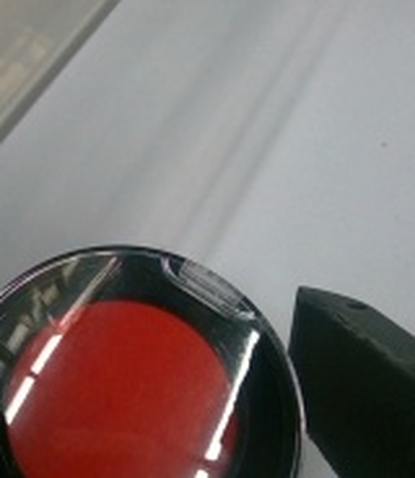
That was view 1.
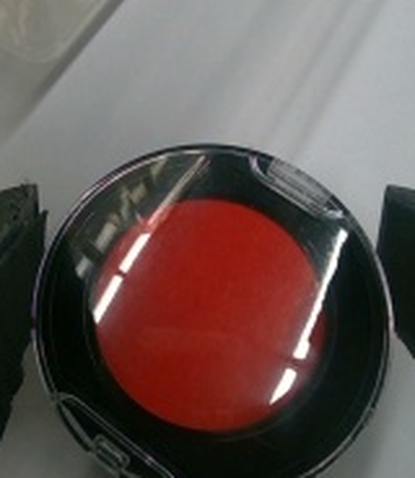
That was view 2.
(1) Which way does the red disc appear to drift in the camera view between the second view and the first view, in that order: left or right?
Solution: left
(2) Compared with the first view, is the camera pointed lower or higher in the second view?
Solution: lower
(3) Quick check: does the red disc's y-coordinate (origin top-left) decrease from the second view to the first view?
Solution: no
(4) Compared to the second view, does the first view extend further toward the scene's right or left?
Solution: right
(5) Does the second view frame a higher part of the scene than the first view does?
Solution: no
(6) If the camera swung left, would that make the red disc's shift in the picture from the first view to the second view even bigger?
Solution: yes
